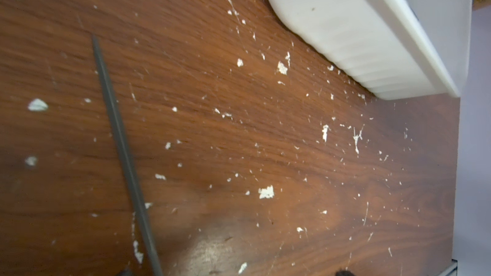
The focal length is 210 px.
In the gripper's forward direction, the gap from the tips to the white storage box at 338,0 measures 0.076 m.
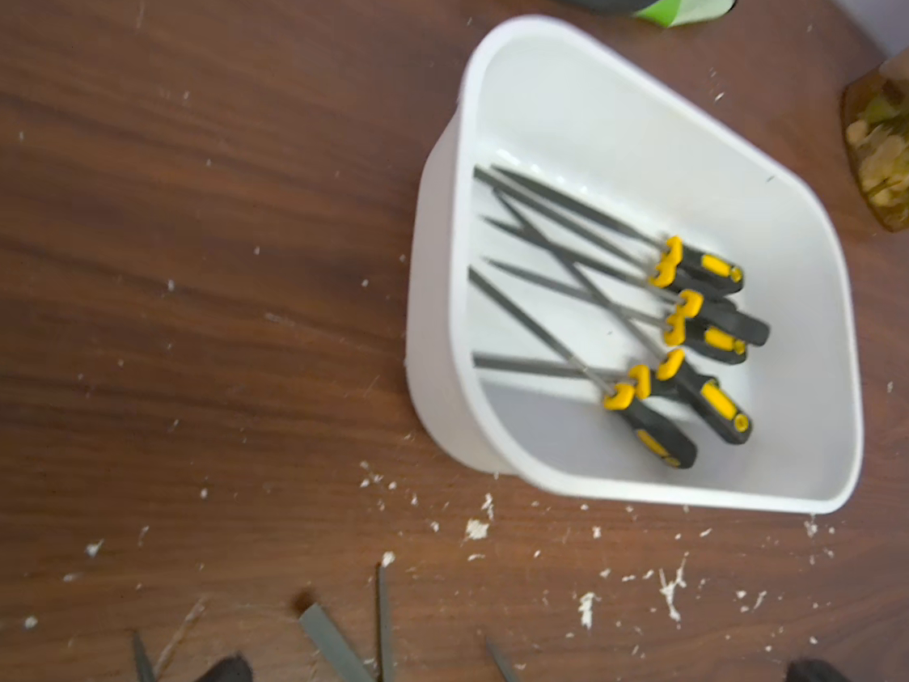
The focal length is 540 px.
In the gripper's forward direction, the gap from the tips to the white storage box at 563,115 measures 0.198 m.
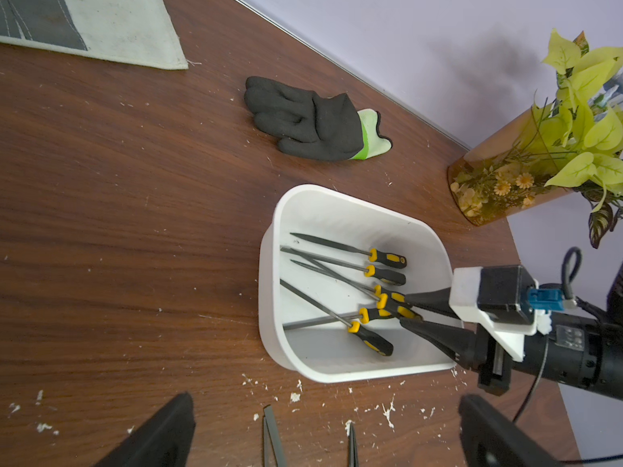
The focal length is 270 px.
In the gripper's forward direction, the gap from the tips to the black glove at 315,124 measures 0.338 m.
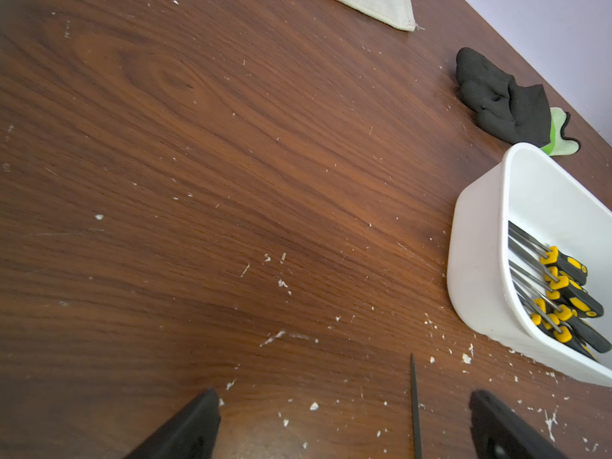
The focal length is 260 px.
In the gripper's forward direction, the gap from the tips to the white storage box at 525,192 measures 0.200 m.
